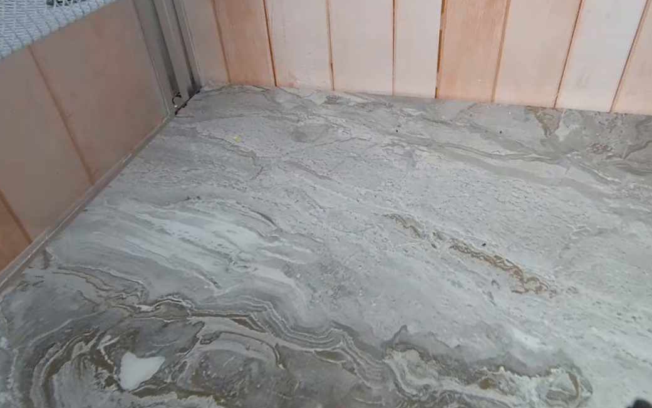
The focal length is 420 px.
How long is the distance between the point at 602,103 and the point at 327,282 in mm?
380

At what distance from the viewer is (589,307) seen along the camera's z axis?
0.229 metres

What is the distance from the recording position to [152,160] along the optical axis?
38.1 centimetres

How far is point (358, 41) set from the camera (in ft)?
1.505

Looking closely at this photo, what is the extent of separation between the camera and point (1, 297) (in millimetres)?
286

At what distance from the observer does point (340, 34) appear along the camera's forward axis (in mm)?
459

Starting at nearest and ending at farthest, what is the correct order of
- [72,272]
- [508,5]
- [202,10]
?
1. [72,272]
2. [508,5]
3. [202,10]

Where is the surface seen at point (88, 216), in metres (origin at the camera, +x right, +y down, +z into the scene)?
(-0.158, 0.007, 0.333)

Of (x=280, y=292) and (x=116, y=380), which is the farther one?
(x=280, y=292)

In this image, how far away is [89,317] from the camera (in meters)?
0.269

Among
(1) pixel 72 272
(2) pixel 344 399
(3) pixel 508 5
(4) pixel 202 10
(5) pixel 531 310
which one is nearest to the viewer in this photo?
(2) pixel 344 399

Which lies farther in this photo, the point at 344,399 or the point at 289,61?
the point at 289,61

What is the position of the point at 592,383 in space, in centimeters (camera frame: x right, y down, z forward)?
(13.7, 8.7, 19.8)

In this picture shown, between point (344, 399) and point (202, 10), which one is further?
point (202, 10)

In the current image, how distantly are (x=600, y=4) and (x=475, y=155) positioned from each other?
20.9cm

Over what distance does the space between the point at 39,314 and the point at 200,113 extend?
21.6 centimetres

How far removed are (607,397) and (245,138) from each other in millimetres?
326

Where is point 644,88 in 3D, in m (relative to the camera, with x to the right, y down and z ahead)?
(0.352, -0.119, 0.403)

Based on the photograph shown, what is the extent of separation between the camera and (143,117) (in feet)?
1.582

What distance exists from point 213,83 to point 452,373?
416mm

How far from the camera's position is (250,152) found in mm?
378

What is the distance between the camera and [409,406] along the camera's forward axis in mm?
205

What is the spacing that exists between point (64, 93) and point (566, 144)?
434mm
